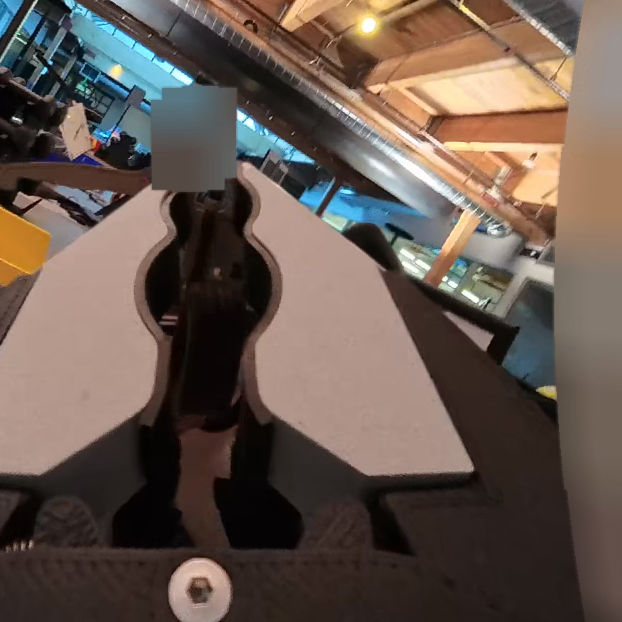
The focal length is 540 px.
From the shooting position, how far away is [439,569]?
64 mm

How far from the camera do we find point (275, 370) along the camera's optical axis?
8.0cm

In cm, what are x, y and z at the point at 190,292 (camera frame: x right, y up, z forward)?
(-3.8, 0.7, 16.3)

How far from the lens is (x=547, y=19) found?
2787 millimetres

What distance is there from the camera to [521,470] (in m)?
0.074

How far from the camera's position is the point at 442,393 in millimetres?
81

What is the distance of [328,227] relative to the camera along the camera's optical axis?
0.354ft

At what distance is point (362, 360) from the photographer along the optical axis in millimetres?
84

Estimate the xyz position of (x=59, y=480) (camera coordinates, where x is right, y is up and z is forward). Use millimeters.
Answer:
(-30, -20, 64)

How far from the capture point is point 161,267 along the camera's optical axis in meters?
0.097

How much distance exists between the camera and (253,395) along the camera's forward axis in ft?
0.249
